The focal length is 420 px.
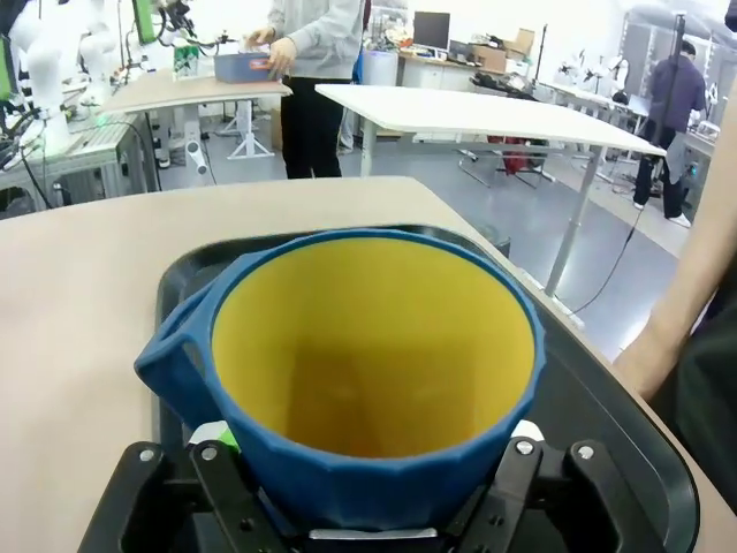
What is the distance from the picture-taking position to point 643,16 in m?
3.929

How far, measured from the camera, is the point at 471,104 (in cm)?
119.9

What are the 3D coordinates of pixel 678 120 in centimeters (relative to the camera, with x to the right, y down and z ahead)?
(275.4, -149.2, 274.7)

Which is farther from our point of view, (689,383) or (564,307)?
(564,307)

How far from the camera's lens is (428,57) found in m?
3.223

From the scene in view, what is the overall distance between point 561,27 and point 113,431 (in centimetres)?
539.9

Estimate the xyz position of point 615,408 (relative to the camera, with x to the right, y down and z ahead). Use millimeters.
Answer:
(156, 76, 224)

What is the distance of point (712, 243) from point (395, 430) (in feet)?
1.017

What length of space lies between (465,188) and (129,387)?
119.29 inches

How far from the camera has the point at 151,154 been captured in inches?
67.09

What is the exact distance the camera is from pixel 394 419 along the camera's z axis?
0.154m

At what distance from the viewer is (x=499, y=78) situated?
3.121 meters

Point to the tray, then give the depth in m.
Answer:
[622,449], 0.202 m

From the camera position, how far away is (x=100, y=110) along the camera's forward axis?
3.113 ft

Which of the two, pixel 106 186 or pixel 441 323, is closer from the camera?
pixel 441 323

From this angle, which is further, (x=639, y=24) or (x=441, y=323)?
(x=639, y=24)

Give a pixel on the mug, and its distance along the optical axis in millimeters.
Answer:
(375, 357), 144 millimeters

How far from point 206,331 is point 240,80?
142.6cm

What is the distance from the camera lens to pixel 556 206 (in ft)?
9.618
